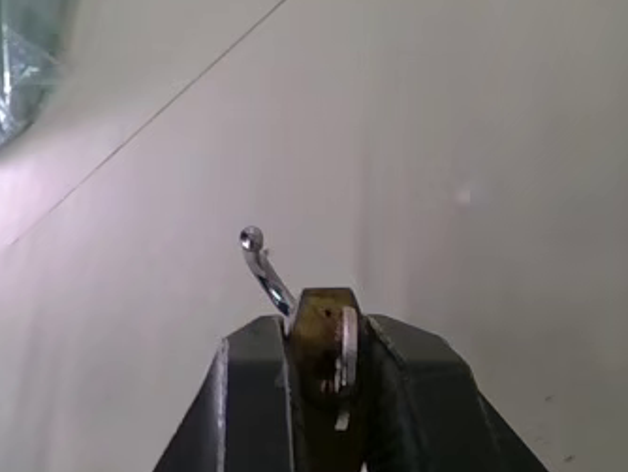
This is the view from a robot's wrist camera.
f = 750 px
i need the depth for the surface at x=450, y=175 Approx. 0.157 meters.
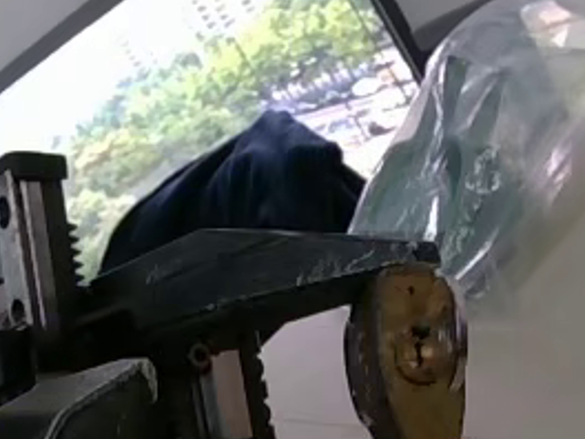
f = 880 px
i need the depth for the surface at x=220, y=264 Approx. 0.146 meters.
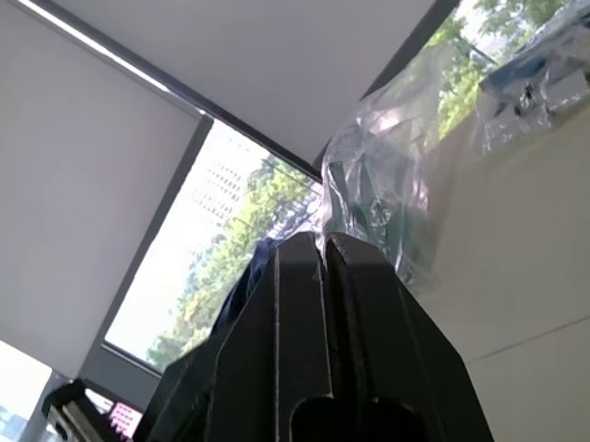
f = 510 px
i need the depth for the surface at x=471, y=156 Approx. 0.524 meters.
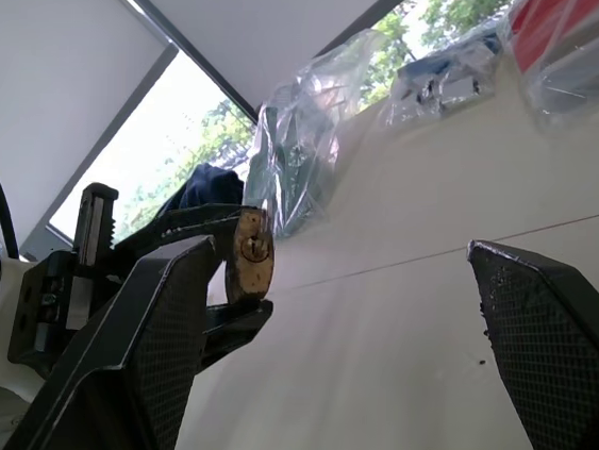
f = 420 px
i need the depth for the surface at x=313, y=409 Approx. 0.287 meters.
